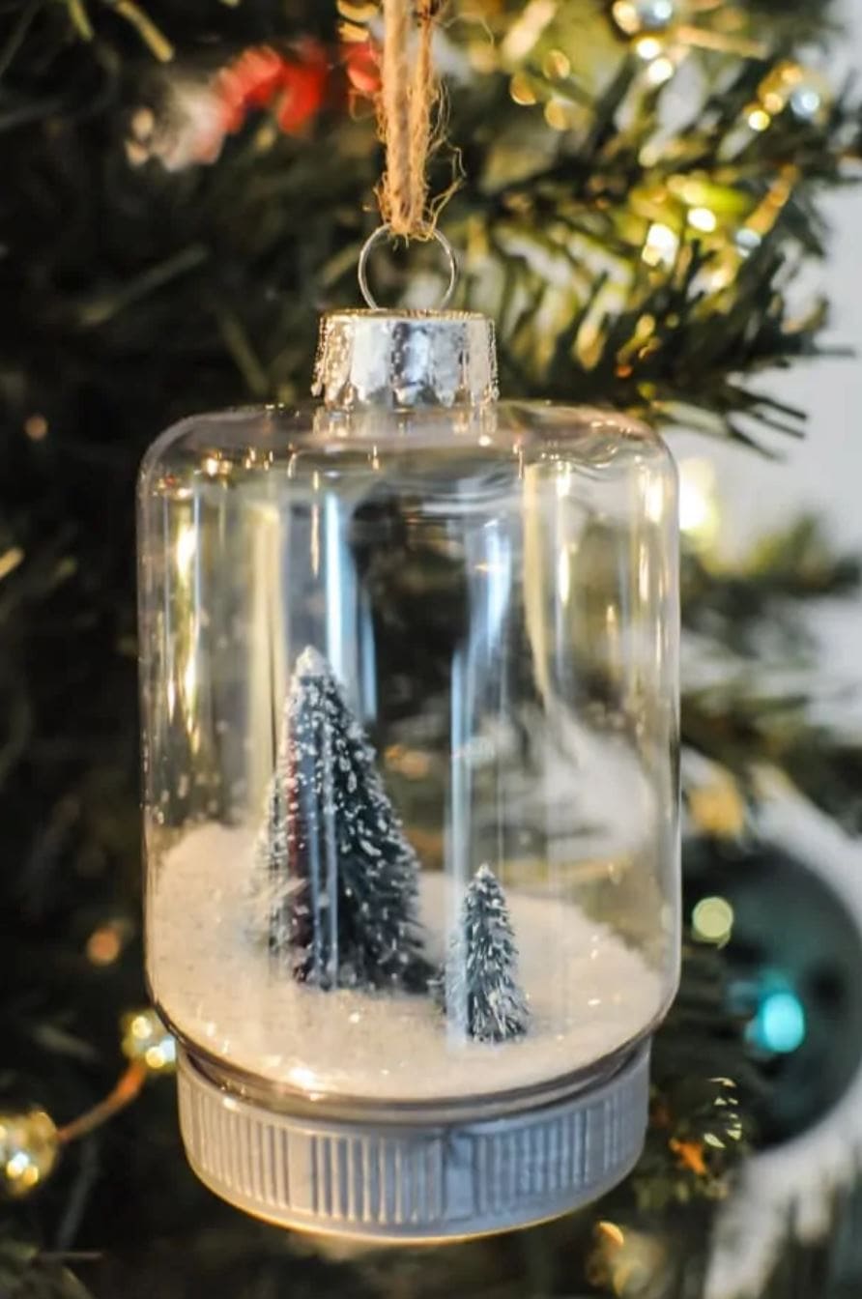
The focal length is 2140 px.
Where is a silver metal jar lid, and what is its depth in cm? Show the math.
Location: (416, 1162)
Opposite edges: (193, 1166), (638, 1154)
Size in the image = sqrt((638 - 193)^2 + (1166 - 1154)^2) = 445 px
Real size ≈ 5.3 cm
Distance = focal length * real size / size in the image = 2140 * 5.3 / 445 = 25.5 cm
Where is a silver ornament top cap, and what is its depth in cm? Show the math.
Location: (405, 360)
Opposite edges: (316, 361), (496, 359)
Size in the image = sqrt((496 - 316)^2 + (361 - 359)^2) = 180 px
Real size ≈ 2.2 cm
Distance = focal length * real size / size in the image = 2140 * 2.2 / 180 = 26.2 cm
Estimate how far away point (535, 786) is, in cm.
34.0
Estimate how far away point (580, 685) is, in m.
0.332
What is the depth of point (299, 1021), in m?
0.261
